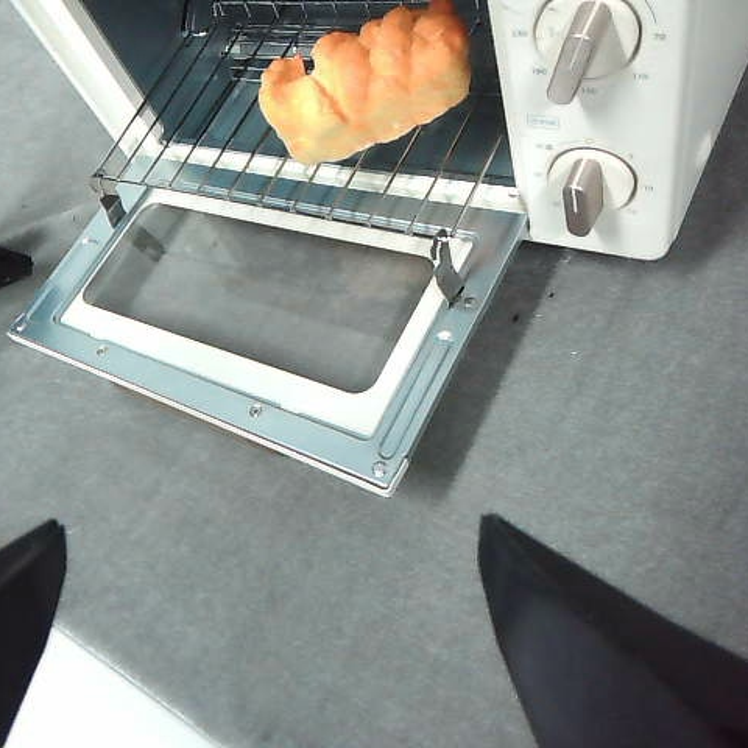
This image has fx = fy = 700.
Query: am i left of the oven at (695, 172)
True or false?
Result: True.
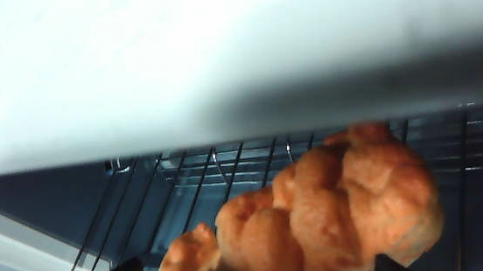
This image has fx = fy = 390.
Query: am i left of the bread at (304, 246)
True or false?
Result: True.
